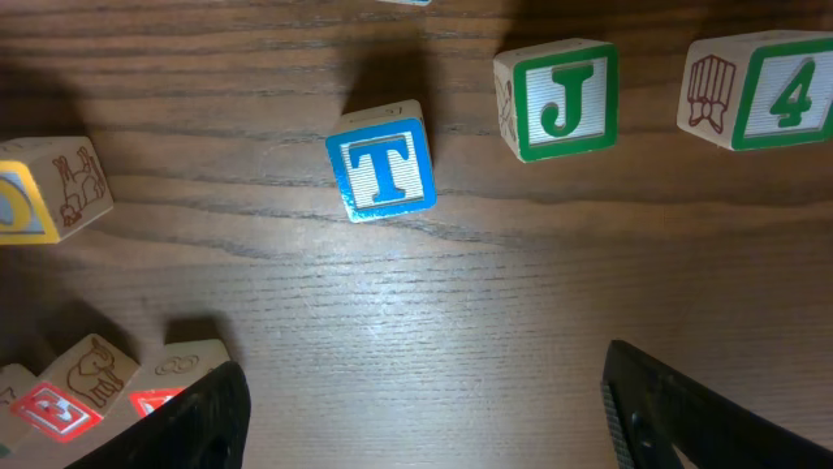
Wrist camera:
- On which side, left or right, of the fingers is the small wooden cube seen at <56, 197>?
- Easy: left.
- Vertical offset of the small wooden cube seen at <56, 197> w.r.t. gripper axis, end-effector frame. (Unit: cm)
- Estimate: 2.3 centimetres up.
- What's the approach distance from the fingertips to the small wooden cube seen at <56, 197> (cm)?
- 6.1 centimetres or so.
